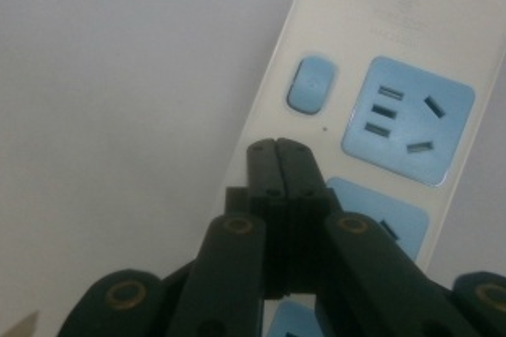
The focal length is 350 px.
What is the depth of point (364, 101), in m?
0.115
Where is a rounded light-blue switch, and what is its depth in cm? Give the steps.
Pixel: (312, 81)
Edge pixels: (301, 112), (321, 58)
Size in pixels = sqrt((321 - 301)^2 + (112 - 58)^2) = 58 px
Physical size: about 1.9 cm
Depth = focal length * physical size / size in pixels = 350 * 1.9 / 58 = 11.5 cm
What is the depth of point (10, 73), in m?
0.157
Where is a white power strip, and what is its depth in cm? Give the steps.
Pixel: (375, 93)
Edge pixels: (271, 59), (474, 136)
Size in pixels = sqrt((474 - 271)^2 + (136 - 59)^2) = 217 px
Physical size: about 7.0 cm
Depth = focal length * physical size / size in pixels = 350 * 7.0 / 217 = 11.3 cm
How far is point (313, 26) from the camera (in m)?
0.119
